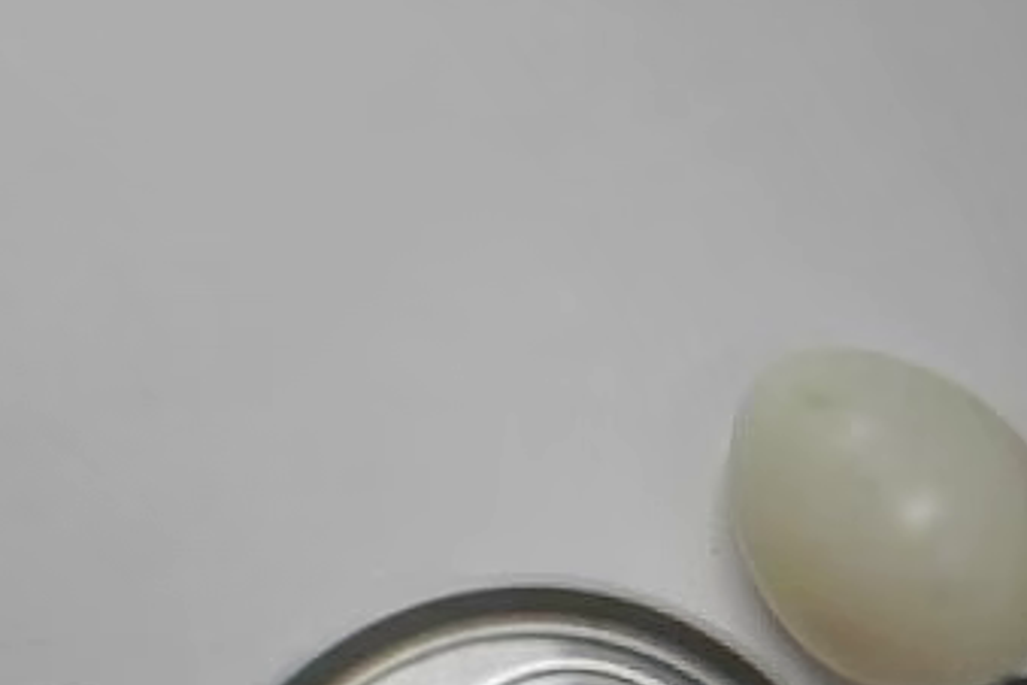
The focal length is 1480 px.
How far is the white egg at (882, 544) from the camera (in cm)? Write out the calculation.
Real size ≈ 4.7 cm
Edges: (822, 666), (961, 386)
Apparent size = √((961 − 822)² + (666 − 386)²) = 313 px
Distance from the camera = focal length × real size ÷ apparent size = 1480 × 4.7 ÷ 313 = 22.2 cm
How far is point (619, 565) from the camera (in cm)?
25.3
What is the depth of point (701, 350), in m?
0.264
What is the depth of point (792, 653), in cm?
24.5
